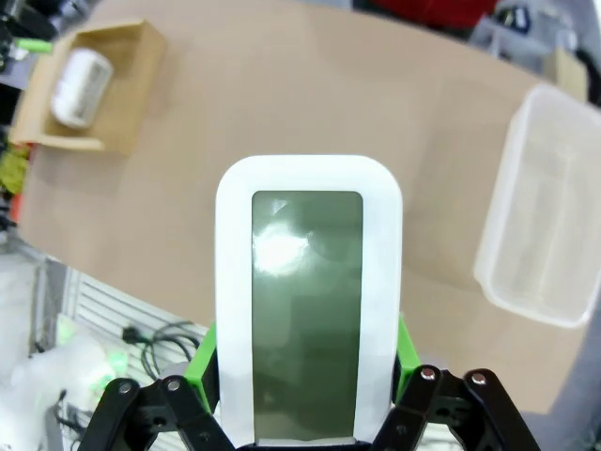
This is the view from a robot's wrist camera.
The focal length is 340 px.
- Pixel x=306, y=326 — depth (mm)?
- Depth: 109mm.
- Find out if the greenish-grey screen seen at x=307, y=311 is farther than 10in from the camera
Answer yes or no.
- No.
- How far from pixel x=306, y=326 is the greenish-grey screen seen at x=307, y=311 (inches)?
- Estimated: 0.2in.
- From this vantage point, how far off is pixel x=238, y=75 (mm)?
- It's about 530mm away.
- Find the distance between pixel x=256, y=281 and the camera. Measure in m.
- Estimated at 0.110m.
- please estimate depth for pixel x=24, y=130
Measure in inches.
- Around 19.8in.
